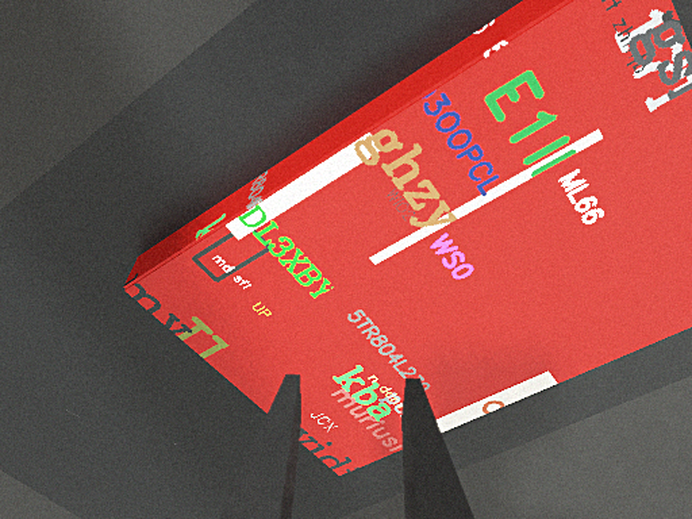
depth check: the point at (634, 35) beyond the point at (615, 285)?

Nope.

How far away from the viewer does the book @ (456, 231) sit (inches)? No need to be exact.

~8 inches.

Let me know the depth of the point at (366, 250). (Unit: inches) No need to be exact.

~9 inches.

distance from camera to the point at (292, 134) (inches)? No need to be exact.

~8 inches.

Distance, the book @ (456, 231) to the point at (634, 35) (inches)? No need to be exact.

~3 inches.

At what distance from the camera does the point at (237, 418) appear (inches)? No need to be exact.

~12 inches.

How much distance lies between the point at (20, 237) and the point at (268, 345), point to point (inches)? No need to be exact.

~4 inches.

